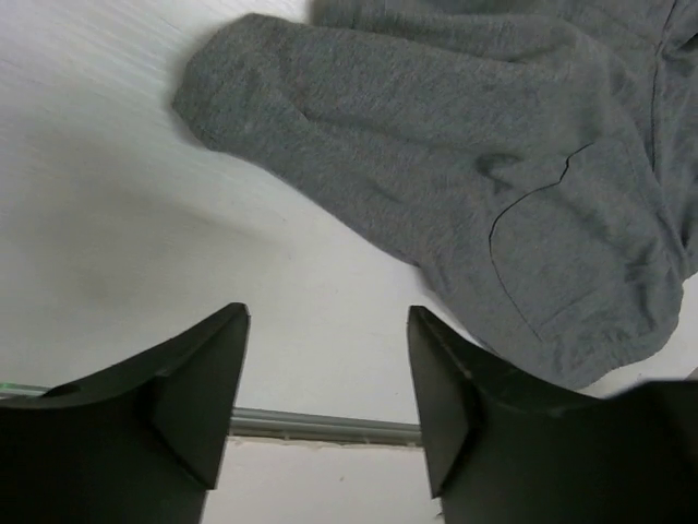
depth of the fabric at pixel 458,164
Use cm. No need to be exact. It's about 28 cm away.
Give the depth of pixel 82,50 relative to the camera. Use cm. No need to be exact. Roughly 18 cm from the viewpoint.
Ranking pixel 255,295 and pixel 301,437 by distance from the camera, which comes out farther? That would be pixel 301,437.
Work out how far pixel 500,146 is from the camera's viewpoint. Use cm. No need to be exact. The depth is 28 cm.
the depth at pixel 486,284 in cm? No need to be exact. Roughly 35 cm.
Let me know the depth of pixel 365,175. Use cm. No need to be exact. The camera is 26 cm from pixel 365,175.
How far is the fabric at pixel 458,164 away from pixel 500,146 in cm? No need to be exact. 3 cm
